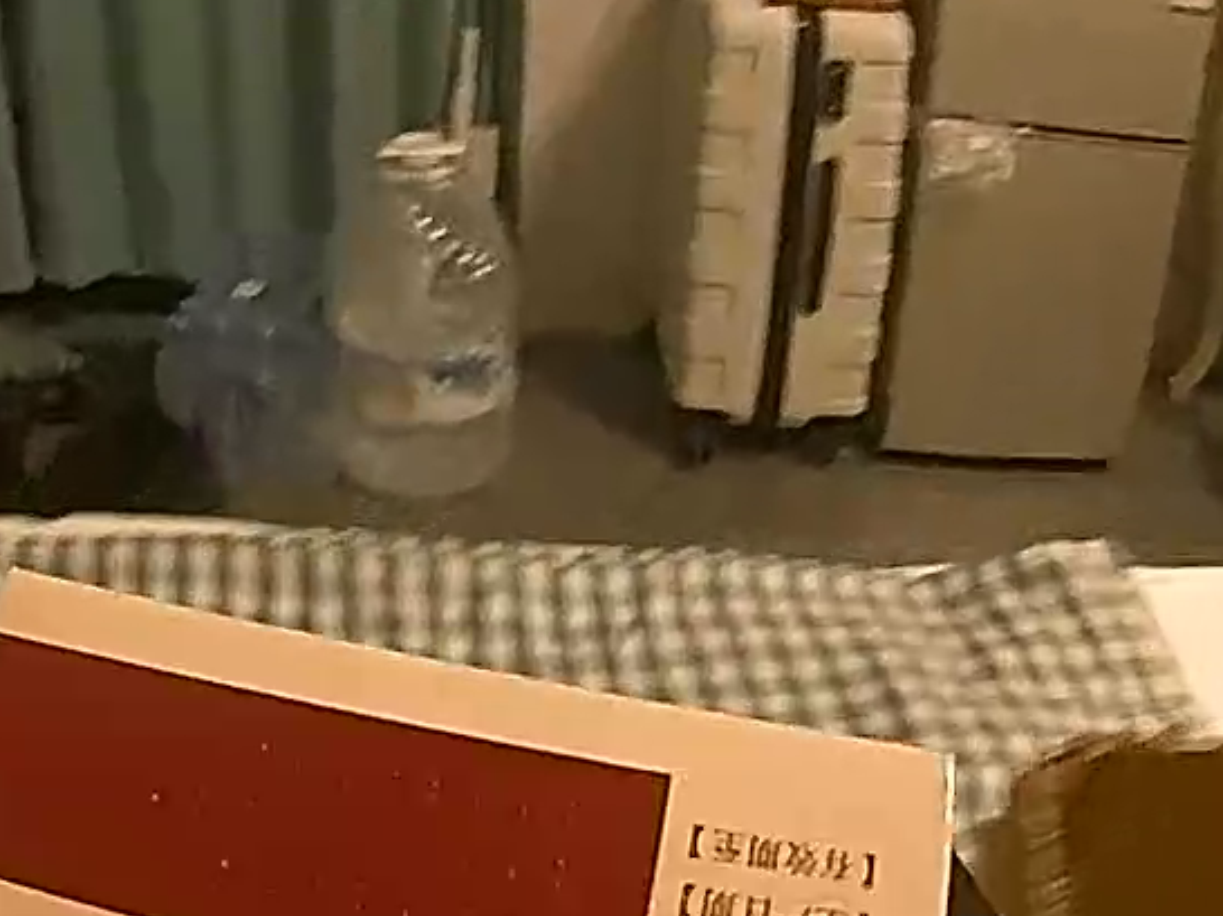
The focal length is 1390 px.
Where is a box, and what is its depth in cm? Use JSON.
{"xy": [218, 834], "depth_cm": 9.1}
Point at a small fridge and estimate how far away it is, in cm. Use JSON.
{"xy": [1065, 54], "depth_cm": 159.9}
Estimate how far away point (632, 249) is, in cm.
216.4
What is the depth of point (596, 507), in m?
1.800
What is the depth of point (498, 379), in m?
1.785
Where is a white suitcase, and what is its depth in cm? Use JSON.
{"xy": [791, 106], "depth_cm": 165.9}
